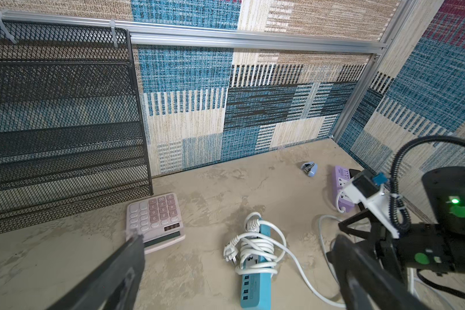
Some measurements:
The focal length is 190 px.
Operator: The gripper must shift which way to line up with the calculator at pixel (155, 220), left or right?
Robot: left
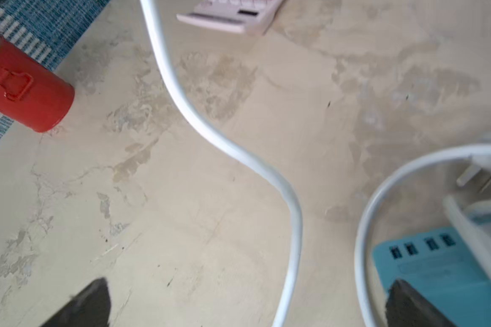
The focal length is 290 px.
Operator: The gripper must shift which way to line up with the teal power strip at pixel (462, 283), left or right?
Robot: right
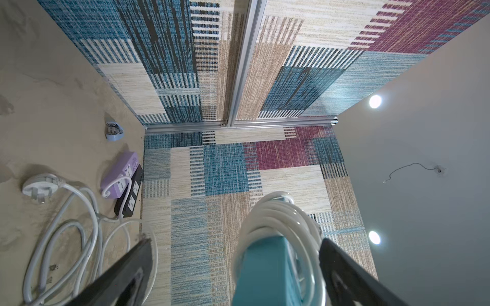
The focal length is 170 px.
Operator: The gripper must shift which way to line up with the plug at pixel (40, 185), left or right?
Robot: left
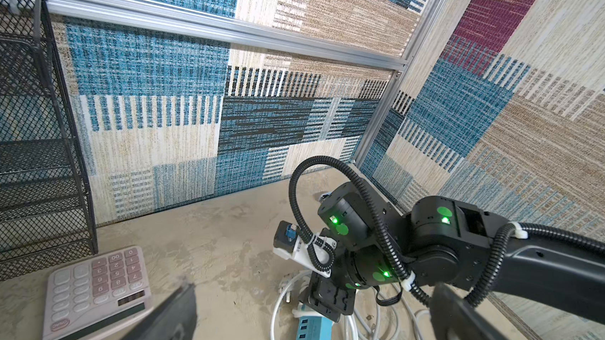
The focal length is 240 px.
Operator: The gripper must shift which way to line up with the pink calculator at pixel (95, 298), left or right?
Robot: left
